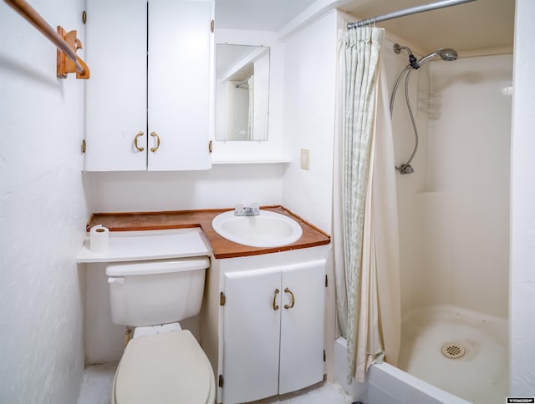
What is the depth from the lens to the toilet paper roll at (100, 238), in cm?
180.0
